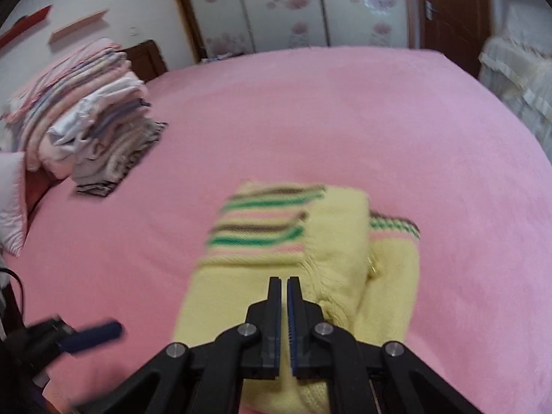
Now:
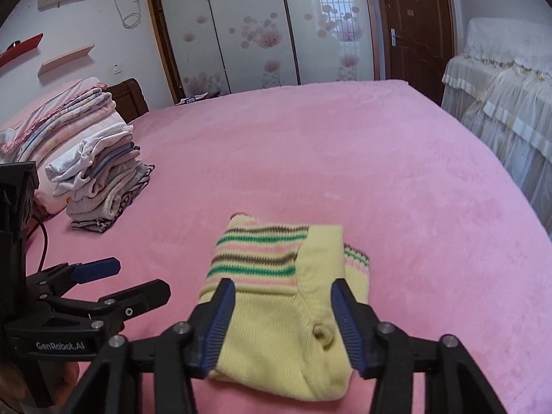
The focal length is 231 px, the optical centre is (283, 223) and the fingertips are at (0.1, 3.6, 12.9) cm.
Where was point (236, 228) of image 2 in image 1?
[237, 195]
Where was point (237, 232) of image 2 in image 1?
[239, 199]
